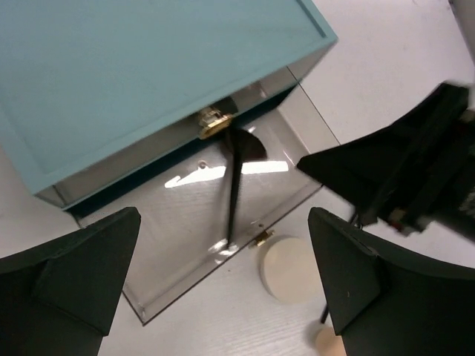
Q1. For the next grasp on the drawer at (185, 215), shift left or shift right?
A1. left

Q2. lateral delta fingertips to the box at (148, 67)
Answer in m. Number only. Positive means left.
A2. 0.072

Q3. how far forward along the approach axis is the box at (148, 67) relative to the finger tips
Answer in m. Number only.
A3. 0.151

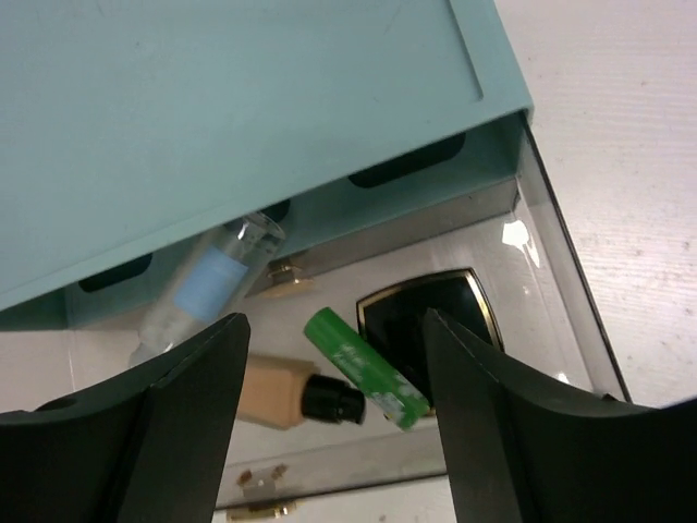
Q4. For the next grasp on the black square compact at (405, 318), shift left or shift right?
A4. right

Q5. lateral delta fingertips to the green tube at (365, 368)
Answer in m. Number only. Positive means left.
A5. -0.012

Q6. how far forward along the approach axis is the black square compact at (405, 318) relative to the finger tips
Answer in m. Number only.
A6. 0.034

